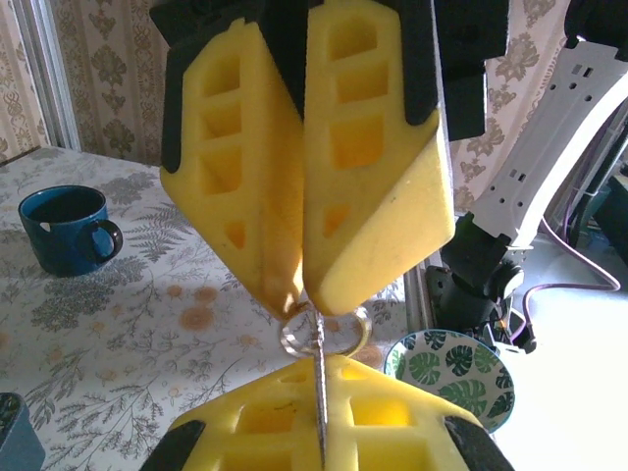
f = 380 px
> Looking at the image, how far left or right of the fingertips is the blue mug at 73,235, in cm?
left: 28
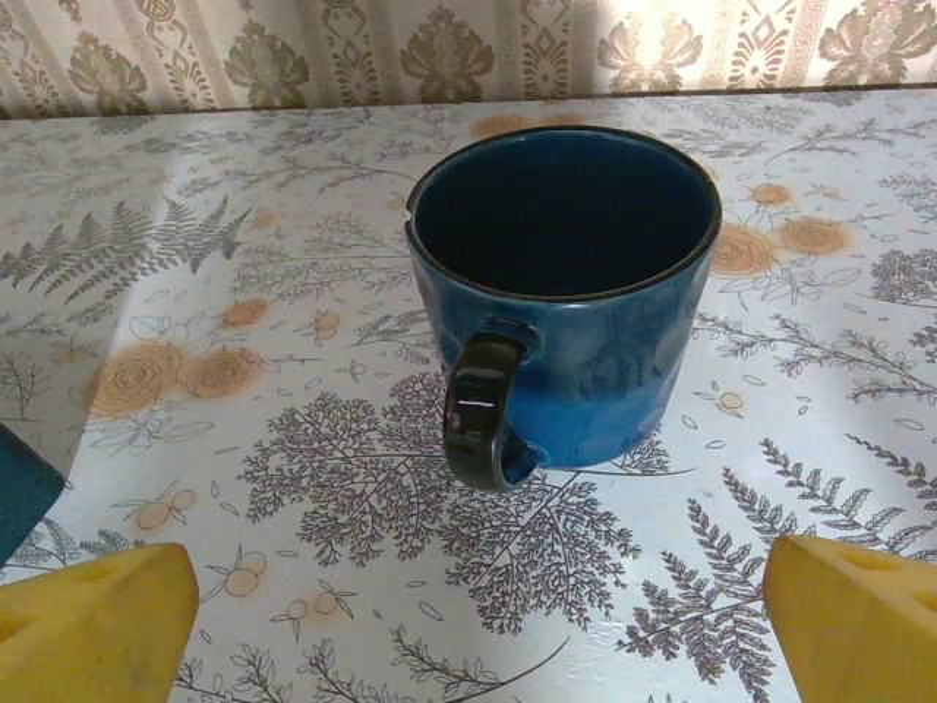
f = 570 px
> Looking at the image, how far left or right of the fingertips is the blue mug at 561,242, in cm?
right: 3
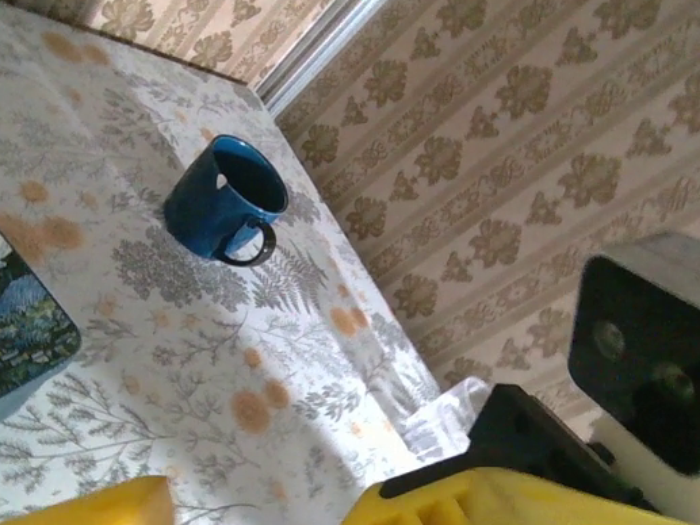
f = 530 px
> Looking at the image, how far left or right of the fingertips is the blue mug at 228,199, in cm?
left: 7
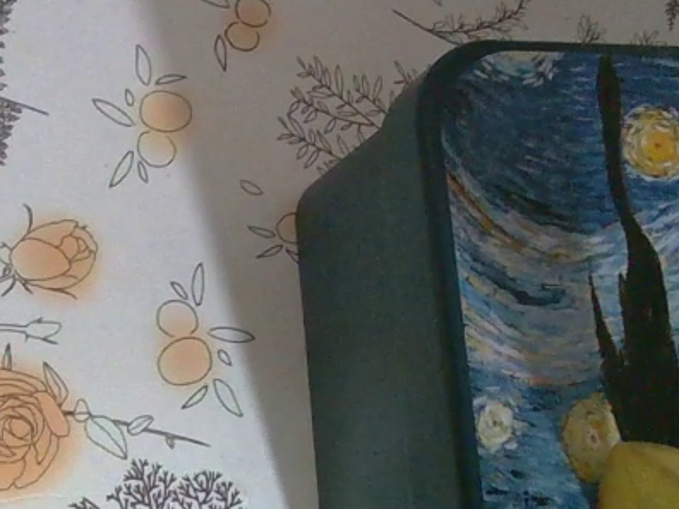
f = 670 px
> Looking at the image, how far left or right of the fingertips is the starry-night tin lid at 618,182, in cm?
right: 5
